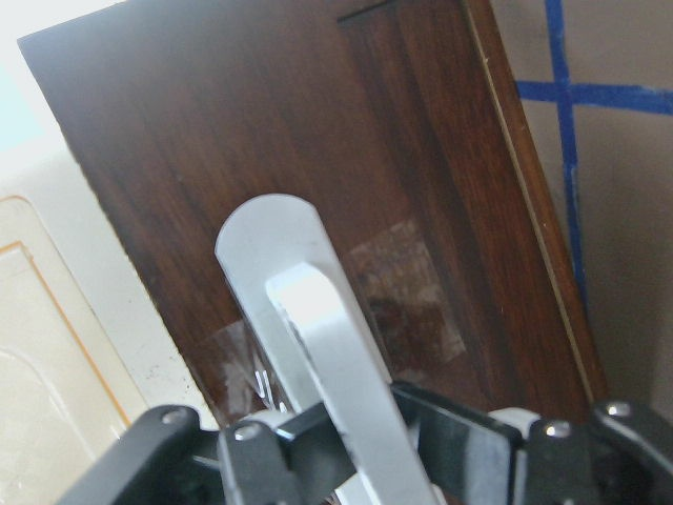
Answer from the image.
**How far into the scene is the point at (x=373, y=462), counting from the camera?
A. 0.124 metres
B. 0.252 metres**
A

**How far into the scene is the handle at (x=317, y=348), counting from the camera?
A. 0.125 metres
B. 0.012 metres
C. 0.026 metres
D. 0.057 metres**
A

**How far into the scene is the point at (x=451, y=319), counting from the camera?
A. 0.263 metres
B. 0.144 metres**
A

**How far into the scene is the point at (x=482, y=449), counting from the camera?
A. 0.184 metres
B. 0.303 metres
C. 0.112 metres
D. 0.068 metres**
C

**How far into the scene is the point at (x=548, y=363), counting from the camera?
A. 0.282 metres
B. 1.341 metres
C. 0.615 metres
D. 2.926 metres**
A

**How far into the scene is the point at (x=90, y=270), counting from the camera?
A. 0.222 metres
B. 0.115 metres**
A

